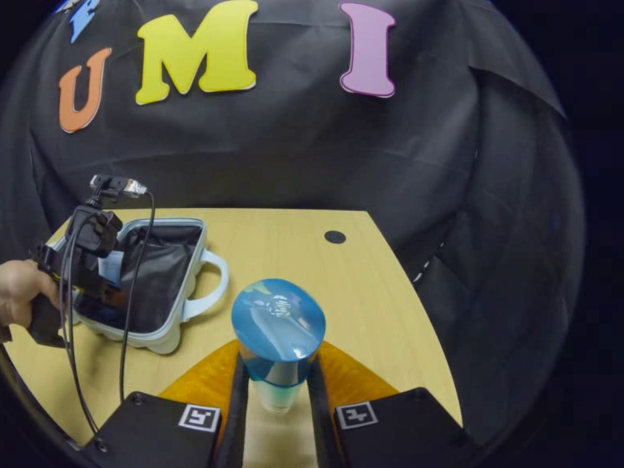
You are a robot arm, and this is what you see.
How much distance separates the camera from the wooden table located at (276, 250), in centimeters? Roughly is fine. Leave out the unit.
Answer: 62
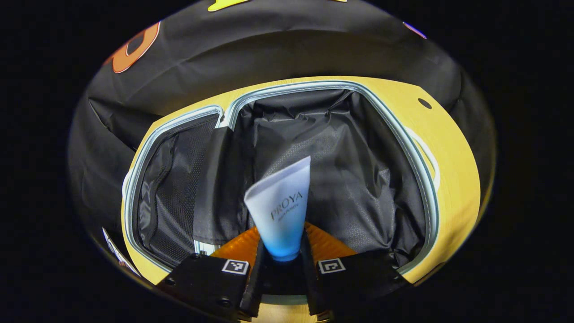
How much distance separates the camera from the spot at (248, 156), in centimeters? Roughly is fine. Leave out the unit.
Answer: 19
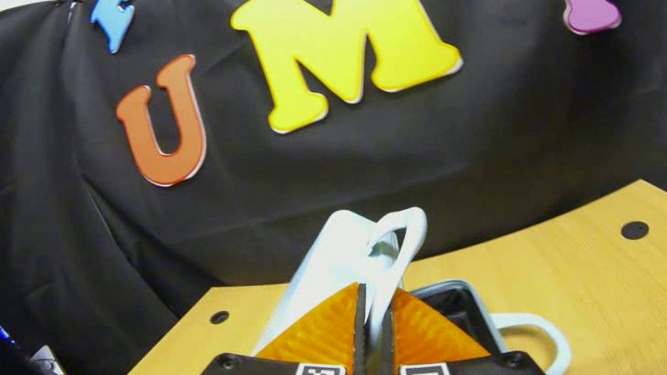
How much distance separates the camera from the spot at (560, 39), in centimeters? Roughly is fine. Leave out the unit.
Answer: 30
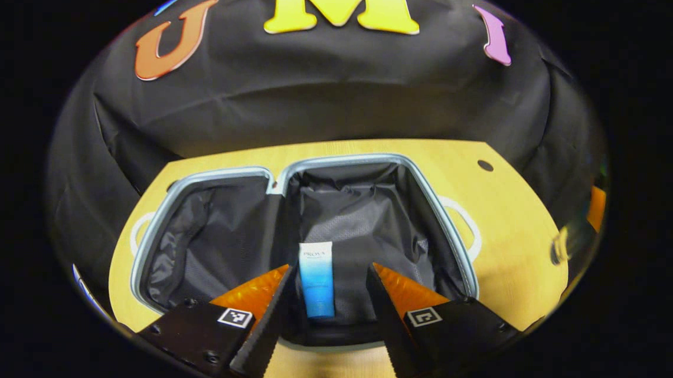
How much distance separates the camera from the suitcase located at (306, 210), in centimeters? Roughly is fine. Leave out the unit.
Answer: 29
